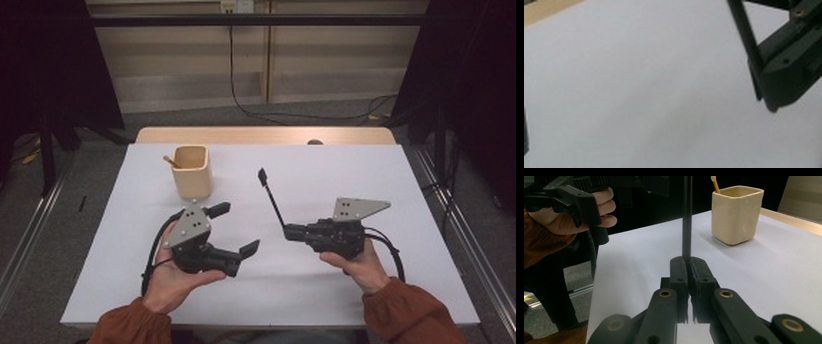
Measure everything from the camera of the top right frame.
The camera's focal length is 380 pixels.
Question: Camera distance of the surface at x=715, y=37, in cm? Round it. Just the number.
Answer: 48

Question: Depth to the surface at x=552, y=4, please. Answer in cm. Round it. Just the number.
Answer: 60

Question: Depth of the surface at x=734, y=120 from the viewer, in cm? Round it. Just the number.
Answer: 35

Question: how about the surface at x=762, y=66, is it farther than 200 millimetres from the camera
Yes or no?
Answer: No

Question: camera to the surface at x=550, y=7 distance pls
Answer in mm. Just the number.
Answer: 592

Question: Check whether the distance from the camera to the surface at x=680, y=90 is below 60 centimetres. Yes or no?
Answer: Yes

